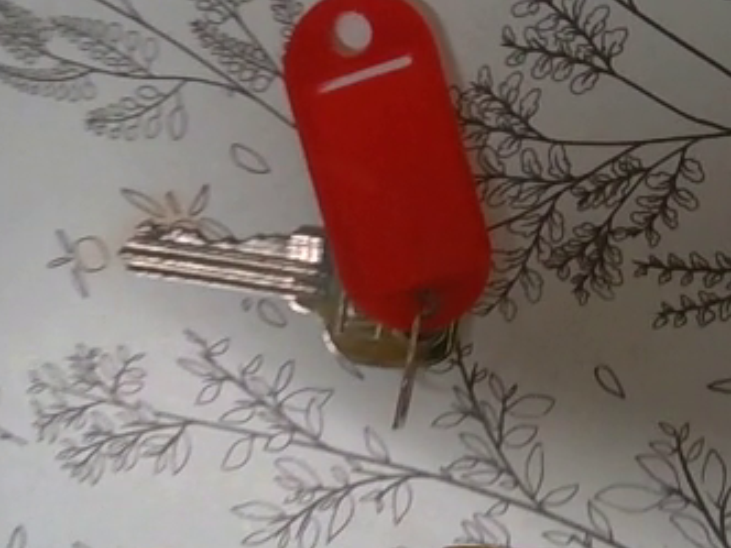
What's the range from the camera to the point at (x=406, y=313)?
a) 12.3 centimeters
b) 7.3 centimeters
a) 12.3 centimeters
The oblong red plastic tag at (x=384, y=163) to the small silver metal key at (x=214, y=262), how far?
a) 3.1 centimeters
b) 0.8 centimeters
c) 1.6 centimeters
a) 3.1 centimeters
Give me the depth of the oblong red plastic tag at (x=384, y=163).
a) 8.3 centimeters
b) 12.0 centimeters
b) 12.0 centimeters
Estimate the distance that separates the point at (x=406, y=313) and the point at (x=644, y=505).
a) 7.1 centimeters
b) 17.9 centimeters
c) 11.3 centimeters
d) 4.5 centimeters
d) 4.5 centimeters
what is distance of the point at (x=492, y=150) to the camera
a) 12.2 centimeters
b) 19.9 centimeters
a) 12.2 centimeters
